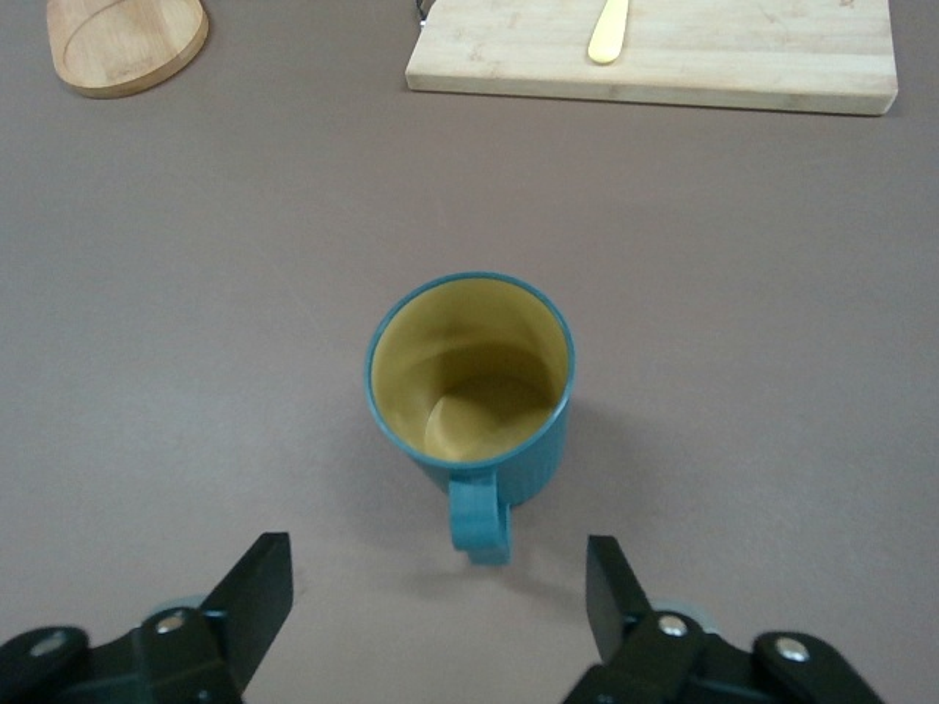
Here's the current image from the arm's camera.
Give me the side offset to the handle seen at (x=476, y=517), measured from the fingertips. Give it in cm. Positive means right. 1.1
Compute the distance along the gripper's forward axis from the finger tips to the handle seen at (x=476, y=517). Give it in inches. 1.7
